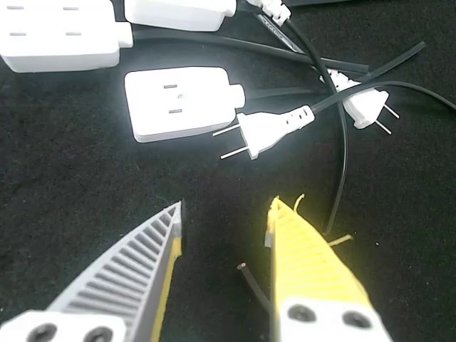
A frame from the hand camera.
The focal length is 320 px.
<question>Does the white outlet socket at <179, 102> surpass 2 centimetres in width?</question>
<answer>Yes</answer>
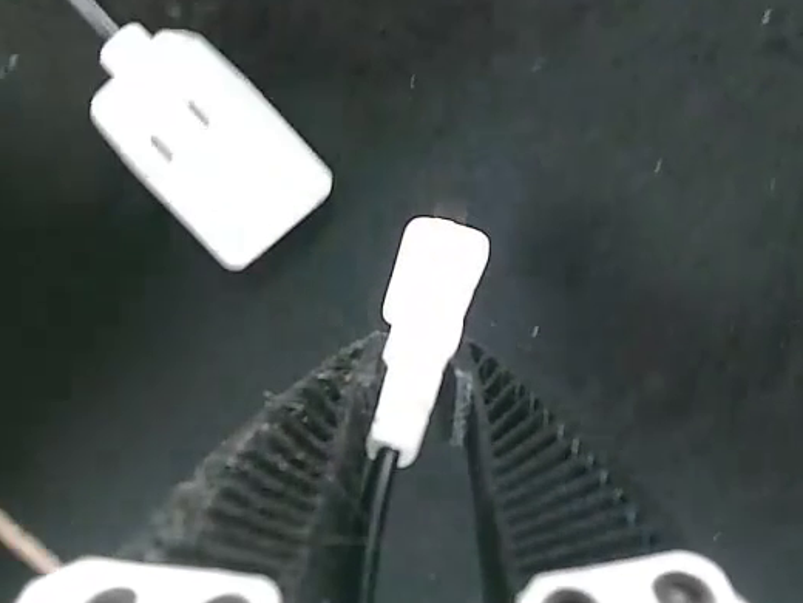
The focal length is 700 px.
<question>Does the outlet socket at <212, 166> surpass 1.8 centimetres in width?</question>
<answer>Yes</answer>
